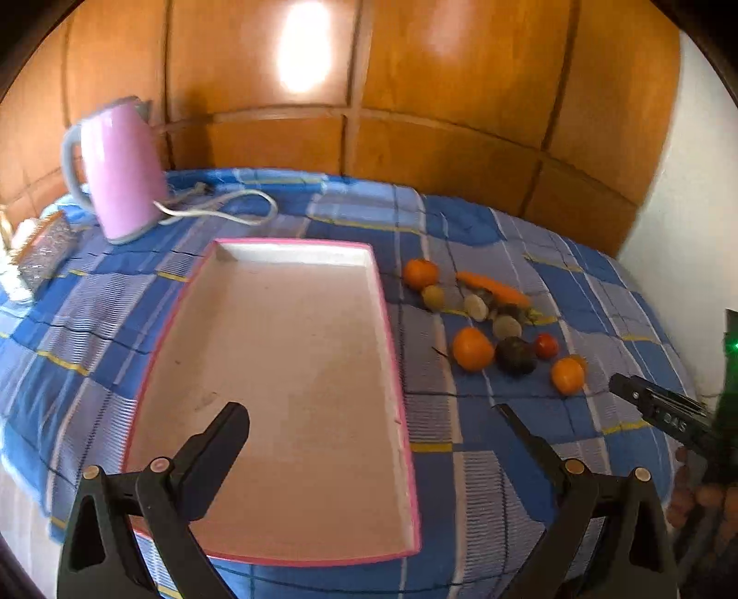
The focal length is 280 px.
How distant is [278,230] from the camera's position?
360 millimetres

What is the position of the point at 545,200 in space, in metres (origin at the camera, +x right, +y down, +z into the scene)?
(0.392, -0.263, 0.487)

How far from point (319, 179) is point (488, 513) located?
0.541 meters

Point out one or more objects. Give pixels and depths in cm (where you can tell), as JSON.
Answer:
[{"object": "pink-rimmed tray", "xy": [338, 338], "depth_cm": 24.9}, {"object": "pink electric kettle", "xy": [122, 170]}]

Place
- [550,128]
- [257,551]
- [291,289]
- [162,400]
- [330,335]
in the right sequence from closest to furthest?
[257,551], [162,400], [330,335], [291,289], [550,128]

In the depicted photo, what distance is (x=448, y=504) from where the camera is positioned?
158 millimetres

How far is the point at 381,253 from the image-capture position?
358 mm

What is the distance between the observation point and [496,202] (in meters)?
0.507

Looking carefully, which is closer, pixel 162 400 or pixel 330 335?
pixel 162 400

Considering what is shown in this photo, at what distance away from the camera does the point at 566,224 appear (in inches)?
20.44

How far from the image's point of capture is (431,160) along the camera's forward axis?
45.6 cm

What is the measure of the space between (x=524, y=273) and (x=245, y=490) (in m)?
0.401

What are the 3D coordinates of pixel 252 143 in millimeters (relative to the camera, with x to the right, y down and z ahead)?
(-212, -330, 423)

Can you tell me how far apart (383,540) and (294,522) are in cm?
5.6

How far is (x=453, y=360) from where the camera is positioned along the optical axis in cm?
25.1

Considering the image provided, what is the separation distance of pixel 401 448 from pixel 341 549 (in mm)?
79

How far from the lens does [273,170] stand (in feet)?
1.505

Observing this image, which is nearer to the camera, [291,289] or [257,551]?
[257,551]
